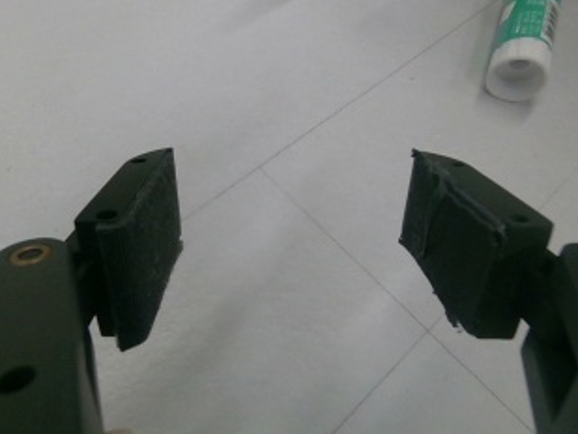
**Estimate depth: the tube at (524,42).**
18.8 cm from the camera.

**Which one is less deep in the scene, point (532,221) or point (421,72)?**
Closer: point (532,221)

**How much distance separates the camera from point (264,141)?**
About 18.3 cm from the camera.

**I need the actual distance from point (167,313) to the tube at (524,42), not the on-screen one.**
I get 19.3 cm.

